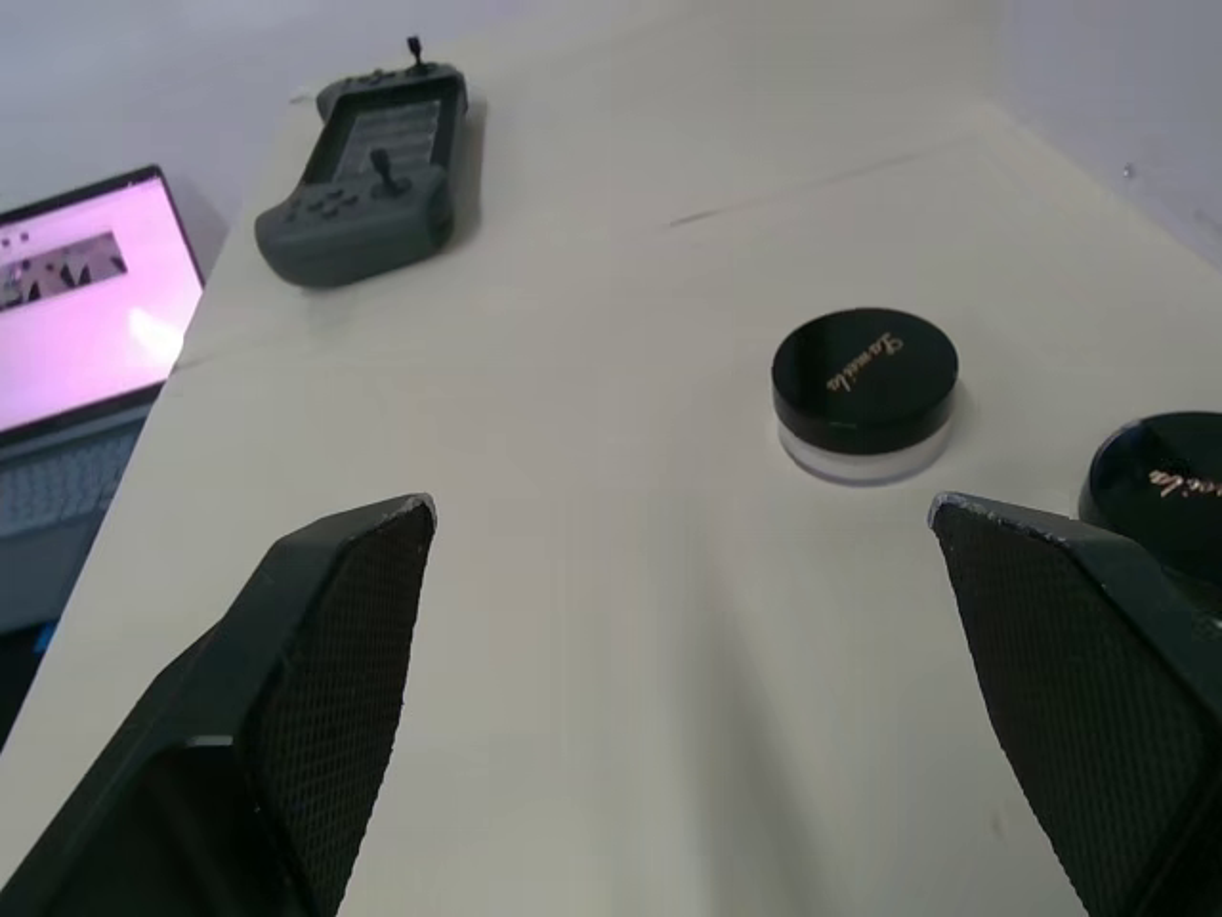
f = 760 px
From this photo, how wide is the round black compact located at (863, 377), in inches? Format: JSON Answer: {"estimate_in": 1.9}
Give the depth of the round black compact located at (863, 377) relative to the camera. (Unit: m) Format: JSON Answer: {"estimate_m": 0.218}
